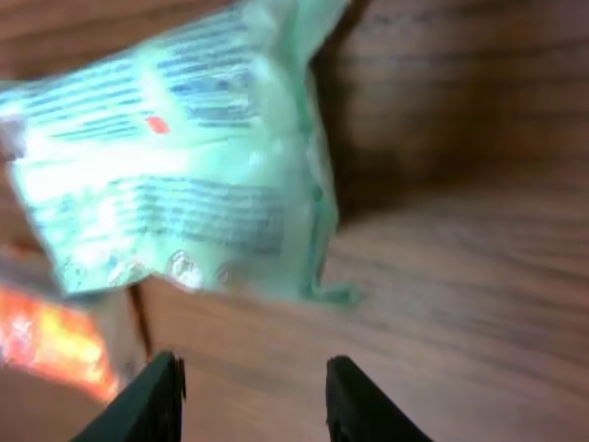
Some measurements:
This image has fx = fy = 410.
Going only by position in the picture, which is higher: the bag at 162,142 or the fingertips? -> In the picture, the bag at 162,142 appears higher than the fingertips.
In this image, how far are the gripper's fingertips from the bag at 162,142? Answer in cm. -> Looks like 6.0 cm.
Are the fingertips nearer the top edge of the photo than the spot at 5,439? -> Yes.
